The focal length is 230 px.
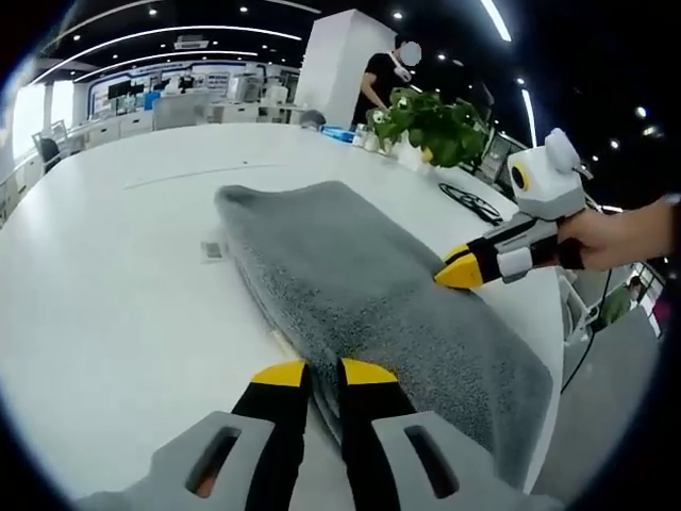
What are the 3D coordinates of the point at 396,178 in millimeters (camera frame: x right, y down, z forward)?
(157, -200, 514)

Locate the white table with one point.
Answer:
(117,287)

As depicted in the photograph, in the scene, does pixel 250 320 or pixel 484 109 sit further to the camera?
pixel 484 109

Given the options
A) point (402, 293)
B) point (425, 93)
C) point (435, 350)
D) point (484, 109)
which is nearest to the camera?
point (435, 350)

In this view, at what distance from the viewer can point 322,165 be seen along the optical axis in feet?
1.46

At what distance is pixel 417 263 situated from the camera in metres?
0.21

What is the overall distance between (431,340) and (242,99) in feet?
11.62

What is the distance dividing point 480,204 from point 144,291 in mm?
821

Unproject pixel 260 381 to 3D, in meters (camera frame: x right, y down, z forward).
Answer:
(-0.030, 0.051, 0.082)

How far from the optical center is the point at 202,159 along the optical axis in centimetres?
35.7

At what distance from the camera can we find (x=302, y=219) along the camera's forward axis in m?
0.21

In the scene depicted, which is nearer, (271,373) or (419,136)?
(271,373)

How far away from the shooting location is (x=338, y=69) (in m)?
2.20

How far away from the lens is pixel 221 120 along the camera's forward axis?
1.92 m

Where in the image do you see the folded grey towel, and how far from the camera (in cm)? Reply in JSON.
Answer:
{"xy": [362, 282], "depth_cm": 16.6}

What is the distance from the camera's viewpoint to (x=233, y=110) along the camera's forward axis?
1901 millimetres

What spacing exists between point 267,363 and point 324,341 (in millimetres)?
37

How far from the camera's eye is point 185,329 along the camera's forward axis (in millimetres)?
120
